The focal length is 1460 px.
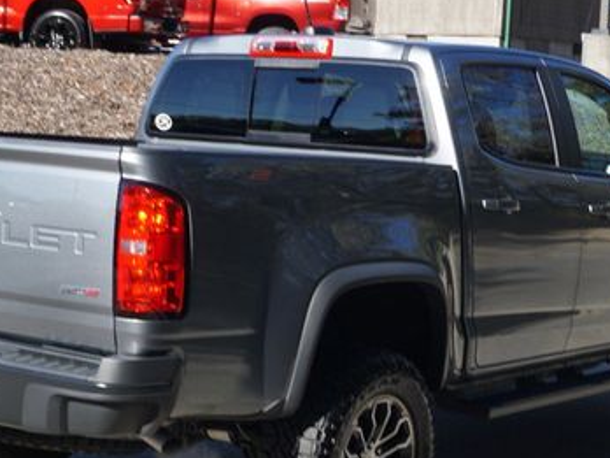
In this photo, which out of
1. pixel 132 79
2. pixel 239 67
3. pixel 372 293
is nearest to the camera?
pixel 372 293

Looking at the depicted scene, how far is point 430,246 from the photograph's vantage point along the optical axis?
565 cm

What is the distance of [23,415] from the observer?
185 inches

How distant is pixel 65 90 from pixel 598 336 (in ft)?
32.1

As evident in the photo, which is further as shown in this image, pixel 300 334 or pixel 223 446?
pixel 223 446

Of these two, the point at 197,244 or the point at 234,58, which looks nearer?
the point at 197,244

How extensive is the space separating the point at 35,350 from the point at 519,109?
2.70m

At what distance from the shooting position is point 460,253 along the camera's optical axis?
5.86m

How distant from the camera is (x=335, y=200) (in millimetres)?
5215

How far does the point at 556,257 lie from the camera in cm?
648

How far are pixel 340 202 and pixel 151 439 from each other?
1.09 meters

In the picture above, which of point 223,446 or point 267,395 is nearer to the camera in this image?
point 267,395

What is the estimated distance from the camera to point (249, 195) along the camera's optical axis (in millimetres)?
4873

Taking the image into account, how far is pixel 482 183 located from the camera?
6036 mm

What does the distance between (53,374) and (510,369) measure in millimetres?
2409

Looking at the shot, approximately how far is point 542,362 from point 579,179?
861 millimetres

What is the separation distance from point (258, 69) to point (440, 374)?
5.54ft

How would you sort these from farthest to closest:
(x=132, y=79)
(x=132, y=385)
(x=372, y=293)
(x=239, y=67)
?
(x=132, y=79) → (x=239, y=67) → (x=372, y=293) → (x=132, y=385)

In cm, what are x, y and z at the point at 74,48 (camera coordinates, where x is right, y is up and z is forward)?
(-286, 223, 1814)

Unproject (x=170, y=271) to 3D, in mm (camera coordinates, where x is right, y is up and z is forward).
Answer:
(-428, -134, 4641)

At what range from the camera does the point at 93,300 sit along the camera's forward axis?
466 cm

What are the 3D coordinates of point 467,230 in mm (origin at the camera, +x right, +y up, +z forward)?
(655, -7, 5893)

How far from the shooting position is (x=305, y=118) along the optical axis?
6.49m
